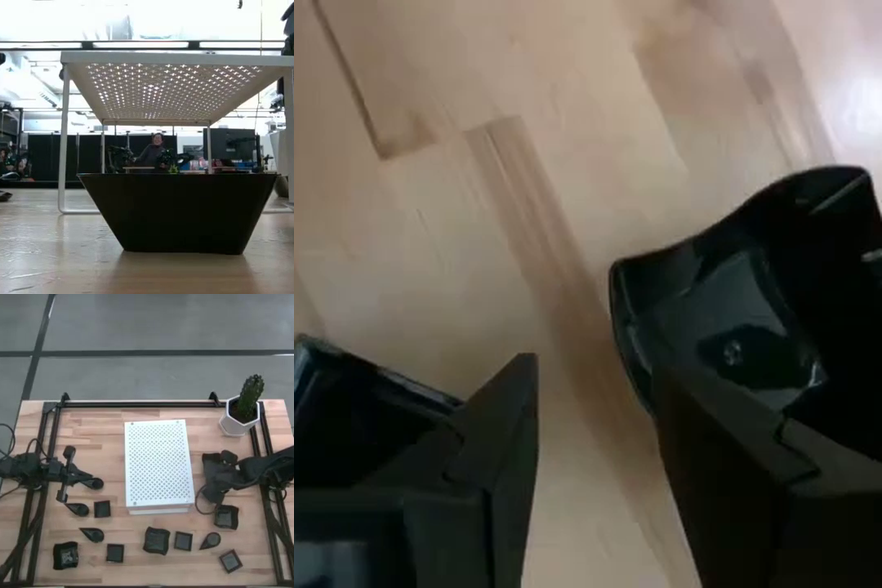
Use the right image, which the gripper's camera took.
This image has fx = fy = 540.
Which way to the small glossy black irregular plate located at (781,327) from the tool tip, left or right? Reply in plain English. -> To reach the small glossy black irregular plate located at (781,327), the hand has to go right.
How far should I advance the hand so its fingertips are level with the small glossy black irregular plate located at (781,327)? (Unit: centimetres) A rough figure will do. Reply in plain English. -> Looking down the gripper's axis, the fingertips are behind the small glossy black irregular plate located at (781,327) by 5 centimetres.
